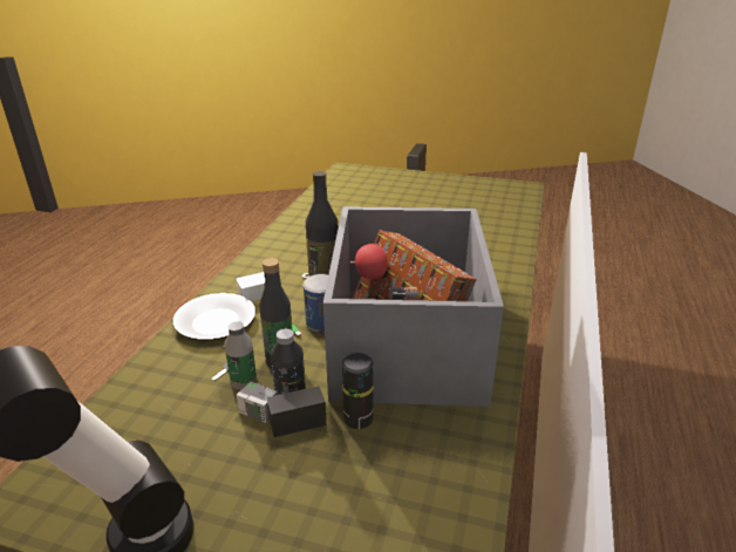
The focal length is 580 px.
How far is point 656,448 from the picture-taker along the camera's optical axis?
6.474ft

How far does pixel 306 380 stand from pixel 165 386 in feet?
0.892

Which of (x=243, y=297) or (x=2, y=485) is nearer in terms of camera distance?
(x=2, y=485)

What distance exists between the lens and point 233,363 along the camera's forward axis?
1082 millimetres

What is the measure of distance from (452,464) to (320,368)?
0.341 meters

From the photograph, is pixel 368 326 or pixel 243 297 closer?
pixel 368 326

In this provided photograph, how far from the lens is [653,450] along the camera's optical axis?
6.444 feet

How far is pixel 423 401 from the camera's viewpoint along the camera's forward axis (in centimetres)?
107.3

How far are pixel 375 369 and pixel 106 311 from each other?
207.6 centimetres

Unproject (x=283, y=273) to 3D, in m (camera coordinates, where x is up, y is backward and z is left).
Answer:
(0.006, -1.497, 0.220)

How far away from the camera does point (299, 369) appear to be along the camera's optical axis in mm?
1055

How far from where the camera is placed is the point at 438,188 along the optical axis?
200.1 cm

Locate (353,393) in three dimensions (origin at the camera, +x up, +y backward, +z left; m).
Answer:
(-0.198, -0.977, 0.025)

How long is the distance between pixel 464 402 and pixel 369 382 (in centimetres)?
20.6

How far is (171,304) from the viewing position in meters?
2.756

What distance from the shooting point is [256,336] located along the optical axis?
1.260 meters
